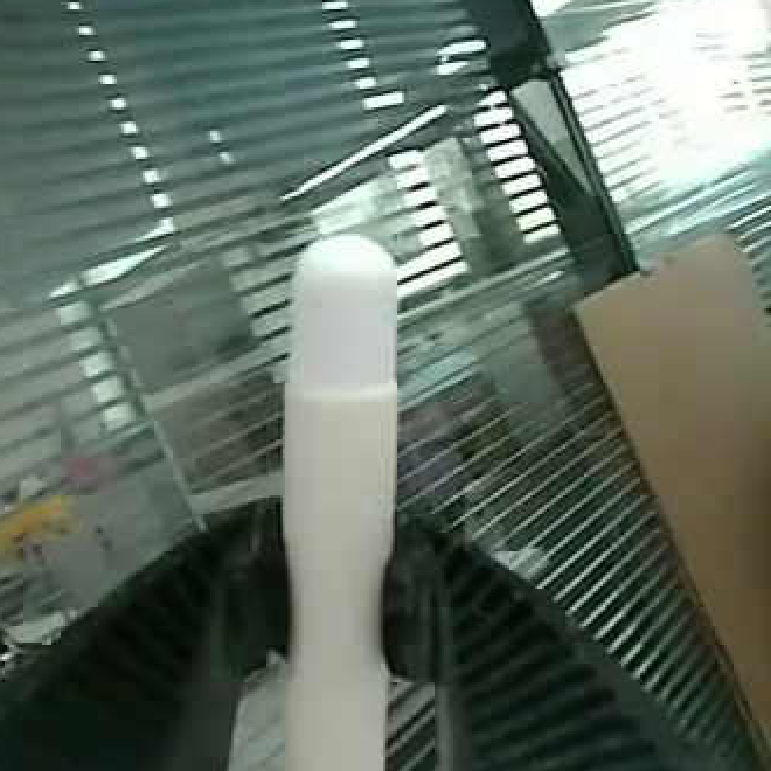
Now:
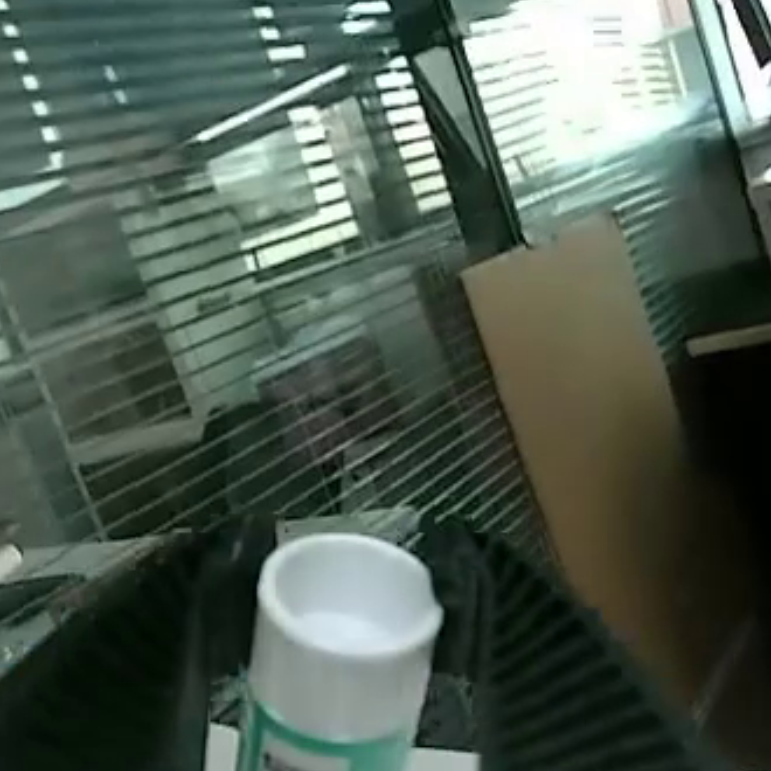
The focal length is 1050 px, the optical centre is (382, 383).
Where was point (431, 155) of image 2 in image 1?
[536, 188]
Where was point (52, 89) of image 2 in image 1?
[161, 156]
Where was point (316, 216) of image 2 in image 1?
[423, 258]
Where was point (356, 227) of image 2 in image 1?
[464, 266]
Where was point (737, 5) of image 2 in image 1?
out of view
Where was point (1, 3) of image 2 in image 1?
[108, 79]
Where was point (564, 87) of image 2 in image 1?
[668, 107]
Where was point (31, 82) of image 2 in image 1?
[140, 152]
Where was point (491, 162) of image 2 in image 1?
[598, 189]
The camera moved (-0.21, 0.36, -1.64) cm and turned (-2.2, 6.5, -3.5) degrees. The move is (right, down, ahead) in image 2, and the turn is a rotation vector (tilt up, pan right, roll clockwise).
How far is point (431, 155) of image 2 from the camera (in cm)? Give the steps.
Match in image 1: (536, 188)
Lens distortion: small
Corrected for the turn = (536, 188) rotated by (2.2, -6.5, 3.5) degrees = (429, 154)
Parallax in x = 429 - 431 = -2 px, too small to triangulate
Depth by eye ≈ 134.3 cm
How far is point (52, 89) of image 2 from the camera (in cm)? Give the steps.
Match in image 1: (161, 156)
Lens distortion: small
Corrected for the turn = (161, 156) rotated by (2.2, -6.5, 3.5) degrees = (47, 88)
Parallax in x = 47 - 52 = -5 px, too small to triangulate
Depth by eye ≈ 91.9 cm
